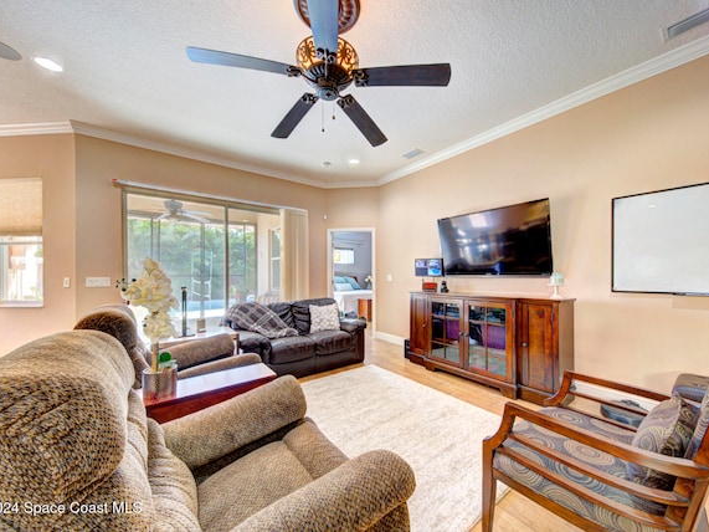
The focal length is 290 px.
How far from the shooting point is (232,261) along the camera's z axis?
4734mm

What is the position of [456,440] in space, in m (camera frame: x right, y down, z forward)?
(0.77, 1.30, 2.16)

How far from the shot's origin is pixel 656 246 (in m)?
2.30

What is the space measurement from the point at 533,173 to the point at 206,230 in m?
4.41

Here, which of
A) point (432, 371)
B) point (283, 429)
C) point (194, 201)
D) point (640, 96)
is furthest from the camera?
point (194, 201)

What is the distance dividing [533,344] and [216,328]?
407 centimetres

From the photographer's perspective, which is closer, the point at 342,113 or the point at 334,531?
the point at 334,531

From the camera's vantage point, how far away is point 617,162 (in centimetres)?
254

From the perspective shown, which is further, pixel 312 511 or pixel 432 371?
pixel 432 371

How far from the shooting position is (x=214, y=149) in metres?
4.20

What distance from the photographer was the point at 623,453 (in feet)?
3.10

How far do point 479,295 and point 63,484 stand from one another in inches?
133

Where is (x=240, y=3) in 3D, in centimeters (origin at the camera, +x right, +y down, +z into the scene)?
(-71, -166, 190)

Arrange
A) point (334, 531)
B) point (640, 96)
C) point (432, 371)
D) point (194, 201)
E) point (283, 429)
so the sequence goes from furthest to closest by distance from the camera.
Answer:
point (194, 201), point (432, 371), point (640, 96), point (283, 429), point (334, 531)

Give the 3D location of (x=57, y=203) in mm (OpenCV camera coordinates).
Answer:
(-3348, -711, 3537)

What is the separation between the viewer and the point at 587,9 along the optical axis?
1839 millimetres

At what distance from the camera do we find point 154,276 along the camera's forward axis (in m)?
1.56

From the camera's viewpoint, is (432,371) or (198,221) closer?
(432,371)

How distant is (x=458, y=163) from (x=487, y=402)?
9.82 ft

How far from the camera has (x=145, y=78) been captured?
2.69 m

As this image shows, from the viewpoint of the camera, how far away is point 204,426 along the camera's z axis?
4.18 feet

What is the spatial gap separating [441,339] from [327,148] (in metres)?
2.96

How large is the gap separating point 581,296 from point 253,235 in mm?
4565
